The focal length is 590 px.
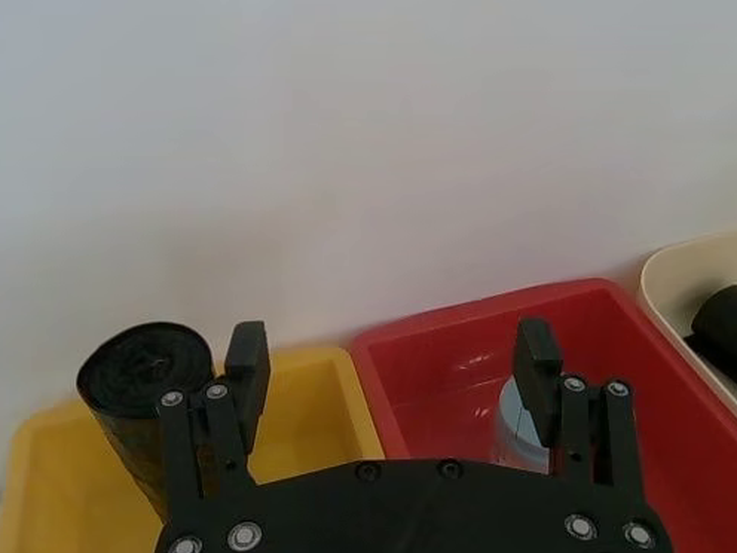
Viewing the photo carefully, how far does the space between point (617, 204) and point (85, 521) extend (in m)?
0.361

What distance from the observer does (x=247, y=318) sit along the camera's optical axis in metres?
0.330

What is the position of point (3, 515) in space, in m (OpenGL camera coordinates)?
(-0.166, -0.109, -0.272)

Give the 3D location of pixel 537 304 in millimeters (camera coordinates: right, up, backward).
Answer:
(106, -17, -366)

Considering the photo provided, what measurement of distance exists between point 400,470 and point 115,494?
0.991ft

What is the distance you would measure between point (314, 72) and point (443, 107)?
6.5 centimetres

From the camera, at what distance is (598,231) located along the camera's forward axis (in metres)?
0.357

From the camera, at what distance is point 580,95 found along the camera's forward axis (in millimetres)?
292

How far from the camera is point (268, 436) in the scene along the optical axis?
0.362 meters

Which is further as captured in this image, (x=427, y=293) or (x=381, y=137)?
(x=427, y=293)

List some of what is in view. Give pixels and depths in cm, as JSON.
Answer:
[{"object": "yellow bin", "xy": [23, 516], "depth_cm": 27.6}]

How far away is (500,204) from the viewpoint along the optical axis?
324 millimetres

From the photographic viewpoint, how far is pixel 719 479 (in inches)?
11.17

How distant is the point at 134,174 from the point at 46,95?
0.149 ft

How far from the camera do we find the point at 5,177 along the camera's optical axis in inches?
9.63

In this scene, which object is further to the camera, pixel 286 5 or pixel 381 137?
pixel 381 137

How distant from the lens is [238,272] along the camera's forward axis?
0.309 meters

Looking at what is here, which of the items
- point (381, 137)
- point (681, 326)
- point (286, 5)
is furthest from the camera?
point (681, 326)
